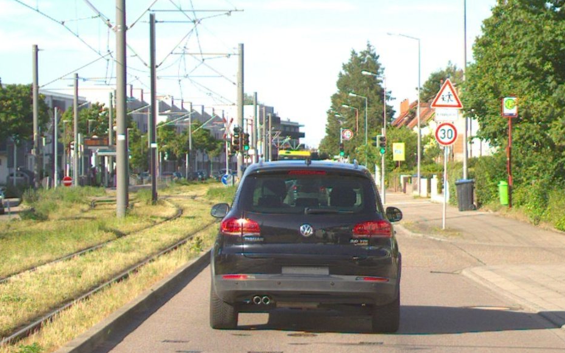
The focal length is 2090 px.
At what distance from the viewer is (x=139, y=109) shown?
188 feet

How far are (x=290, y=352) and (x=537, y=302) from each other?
856cm

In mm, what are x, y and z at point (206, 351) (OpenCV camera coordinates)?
(-649, 1494, 17936)

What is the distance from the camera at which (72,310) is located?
22820 mm

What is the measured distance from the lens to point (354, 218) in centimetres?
1920

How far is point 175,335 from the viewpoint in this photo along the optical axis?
19391mm

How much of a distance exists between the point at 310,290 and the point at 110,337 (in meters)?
2.17

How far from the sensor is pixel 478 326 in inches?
843

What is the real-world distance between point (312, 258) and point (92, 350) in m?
3.31

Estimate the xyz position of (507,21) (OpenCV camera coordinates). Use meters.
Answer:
(6.17, -4.23, 57.12)

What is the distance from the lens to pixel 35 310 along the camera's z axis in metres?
21.5

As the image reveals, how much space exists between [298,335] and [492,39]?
40.7 metres

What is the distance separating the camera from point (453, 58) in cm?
5217

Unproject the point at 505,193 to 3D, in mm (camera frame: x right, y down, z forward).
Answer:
(7505, 585, 70150)

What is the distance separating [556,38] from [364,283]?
31561 mm

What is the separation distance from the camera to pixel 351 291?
1918 cm

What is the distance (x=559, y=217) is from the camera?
175ft

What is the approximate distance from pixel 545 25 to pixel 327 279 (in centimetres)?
3234
